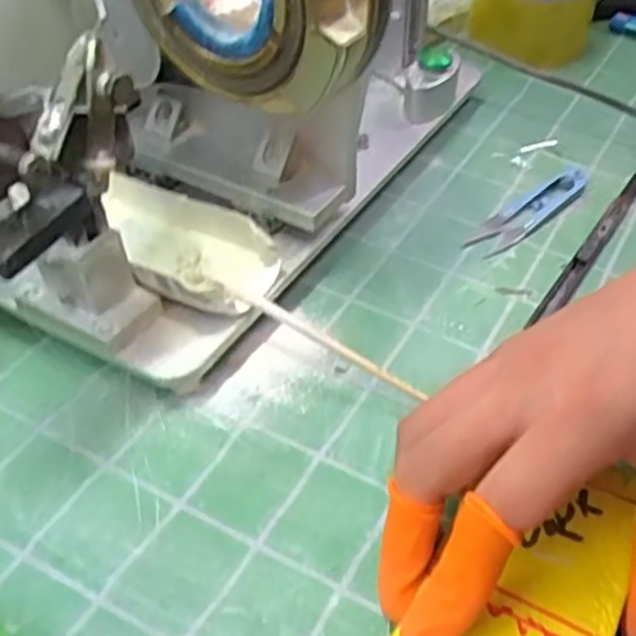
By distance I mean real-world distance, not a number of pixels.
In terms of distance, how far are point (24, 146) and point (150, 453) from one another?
5.29 inches

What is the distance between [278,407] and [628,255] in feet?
0.757

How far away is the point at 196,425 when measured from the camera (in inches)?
12.76

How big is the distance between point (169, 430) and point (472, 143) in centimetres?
29.3

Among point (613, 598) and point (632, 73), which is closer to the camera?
point (613, 598)

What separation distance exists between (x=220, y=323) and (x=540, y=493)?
0.578 ft

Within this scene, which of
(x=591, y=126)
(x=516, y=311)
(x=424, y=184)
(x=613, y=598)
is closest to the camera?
(x=613, y=598)

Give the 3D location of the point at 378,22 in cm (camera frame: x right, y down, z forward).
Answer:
(2.6, -12.2, 30.4)

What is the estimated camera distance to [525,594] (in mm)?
239

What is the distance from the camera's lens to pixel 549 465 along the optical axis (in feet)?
0.705

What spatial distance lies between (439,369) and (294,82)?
14.7cm

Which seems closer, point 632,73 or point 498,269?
point 498,269

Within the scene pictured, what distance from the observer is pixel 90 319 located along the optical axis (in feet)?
1.086

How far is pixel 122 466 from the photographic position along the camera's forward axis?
0.313 m

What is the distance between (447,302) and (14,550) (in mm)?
233

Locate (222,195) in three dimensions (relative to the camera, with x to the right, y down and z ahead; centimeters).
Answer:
(-4.9, -6.4, 39.3)

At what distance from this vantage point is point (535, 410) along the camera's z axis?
0.226m

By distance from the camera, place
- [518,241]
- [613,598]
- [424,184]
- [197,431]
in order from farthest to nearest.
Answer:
1. [424,184]
2. [518,241]
3. [197,431]
4. [613,598]

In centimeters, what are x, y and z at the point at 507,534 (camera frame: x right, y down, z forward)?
(6.0, 6.8, 21.4)

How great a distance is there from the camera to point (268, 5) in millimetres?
293

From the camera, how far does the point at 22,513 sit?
0.969 ft

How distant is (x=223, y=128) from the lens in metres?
0.402

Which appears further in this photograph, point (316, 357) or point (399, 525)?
point (316, 357)
